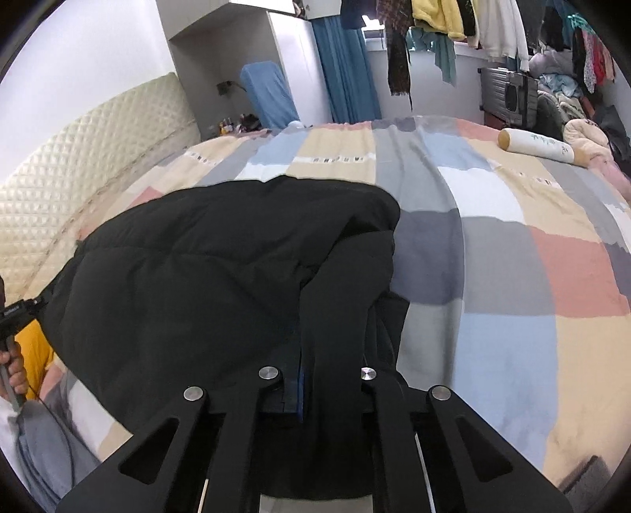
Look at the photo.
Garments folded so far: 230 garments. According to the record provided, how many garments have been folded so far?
According to the record, 230 garments have been folded so far.
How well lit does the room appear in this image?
The room appears brightly and fairly evenly lit.
Next, the distance between the spot at pixel (484, 400) and the bed seen at (513, 245). Reply in plain English.
Straight-line distance, the spot at pixel (484, 400) to the bed seen at (513, 245): 23.1 centimeters.
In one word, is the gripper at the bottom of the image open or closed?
Open
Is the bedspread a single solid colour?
No, the bedspread has a multicoloured checked pattern.
